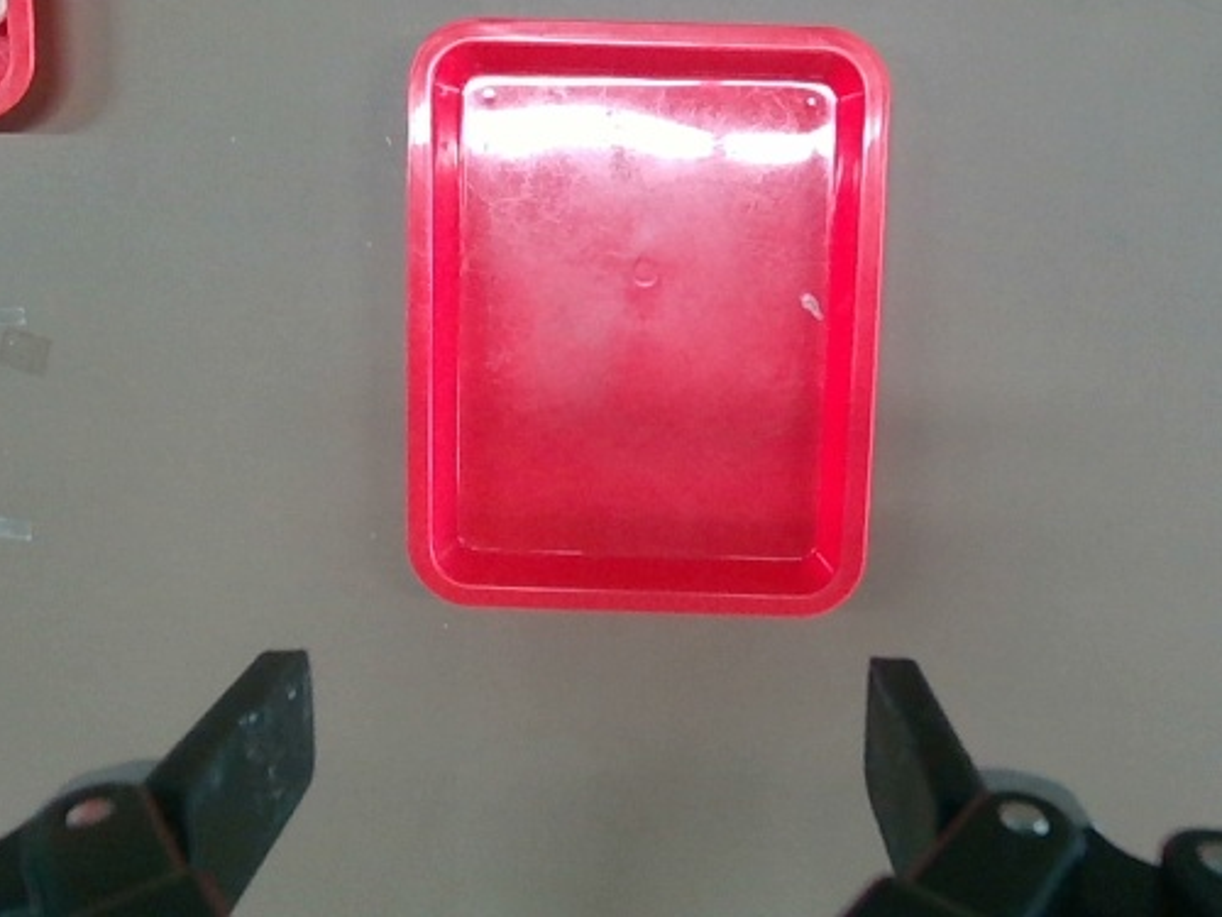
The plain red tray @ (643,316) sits 56.2 cm from the camera.
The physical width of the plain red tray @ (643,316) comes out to 26.7 cm.
